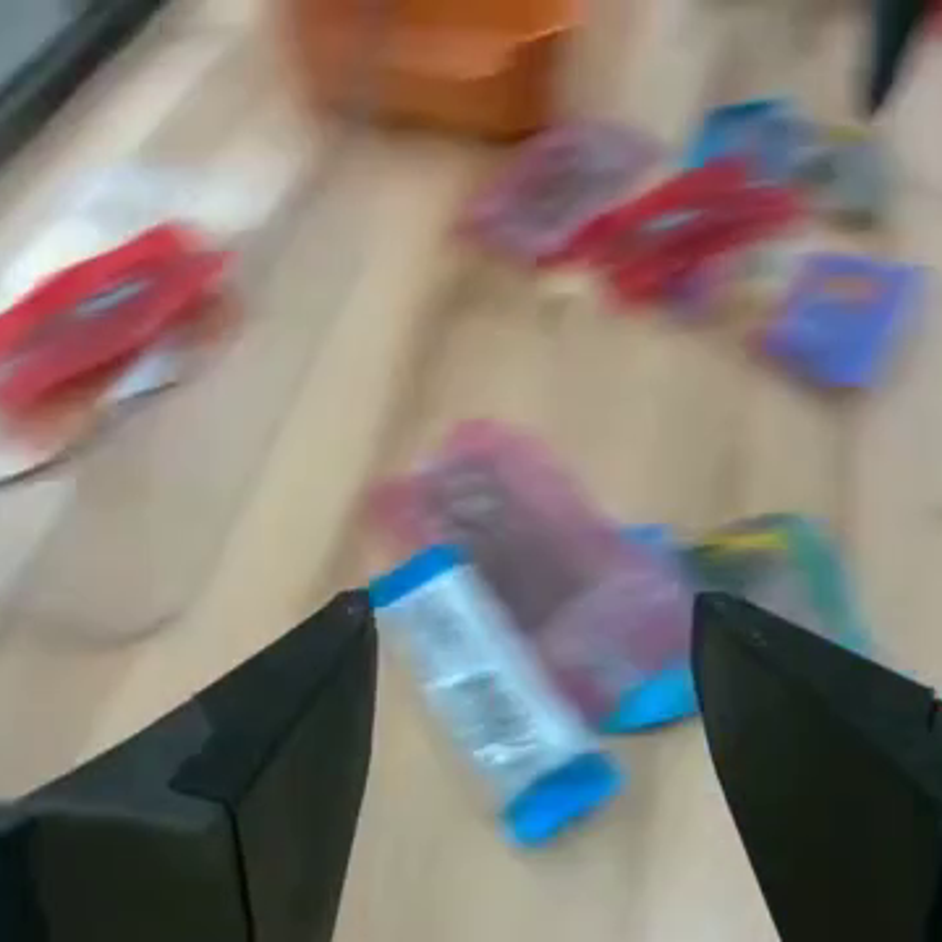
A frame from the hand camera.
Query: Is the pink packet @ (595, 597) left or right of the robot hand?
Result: right
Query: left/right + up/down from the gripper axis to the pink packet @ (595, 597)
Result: right 33 mm, then down 75 mm
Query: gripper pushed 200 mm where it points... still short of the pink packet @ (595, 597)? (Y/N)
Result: N
